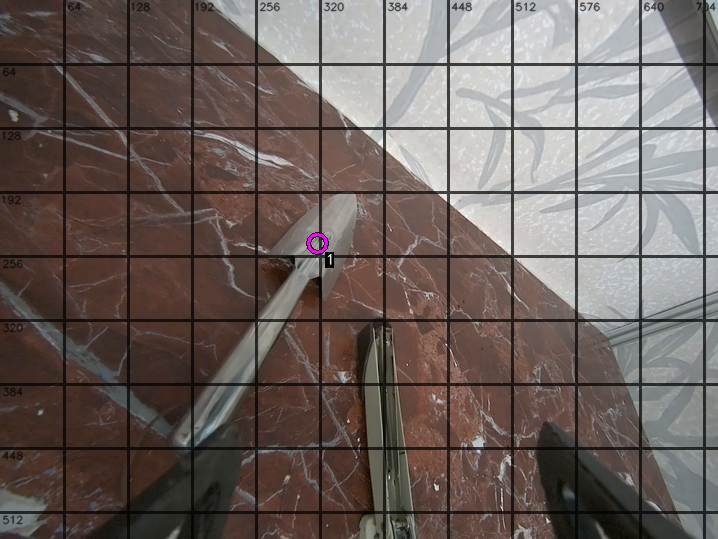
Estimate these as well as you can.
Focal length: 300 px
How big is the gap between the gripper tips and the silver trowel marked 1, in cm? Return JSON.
{"estimate_cm": 20.4}
